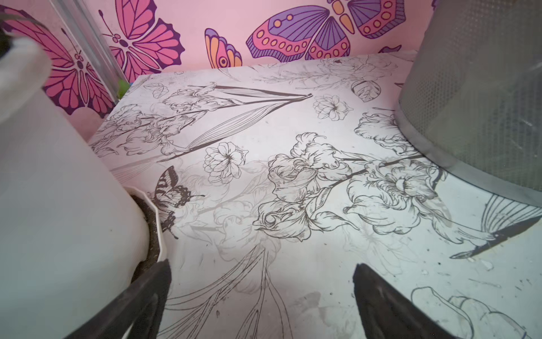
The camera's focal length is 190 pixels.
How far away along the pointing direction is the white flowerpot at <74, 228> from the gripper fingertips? 1.2 centimetres
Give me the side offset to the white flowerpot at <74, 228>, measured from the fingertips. 9.7 centimetres left
